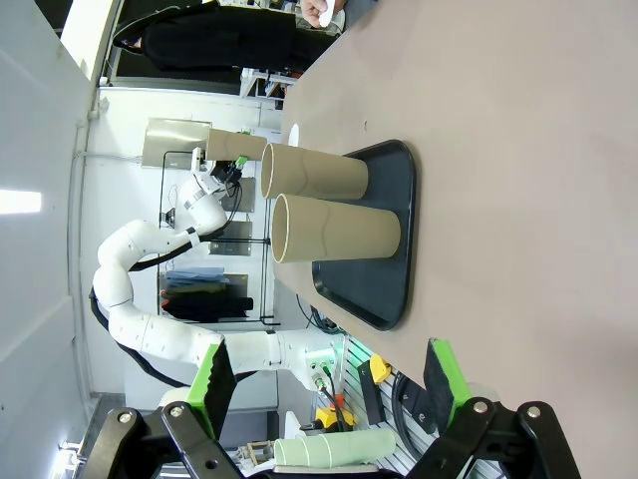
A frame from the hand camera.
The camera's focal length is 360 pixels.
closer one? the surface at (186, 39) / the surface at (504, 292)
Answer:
The surface at (504, 292) is nearer the lens.
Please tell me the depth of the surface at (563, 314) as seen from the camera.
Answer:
Around 24.4 cm.
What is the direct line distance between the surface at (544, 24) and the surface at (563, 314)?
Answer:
approx 26.0 cm
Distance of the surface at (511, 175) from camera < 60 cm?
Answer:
Yes.
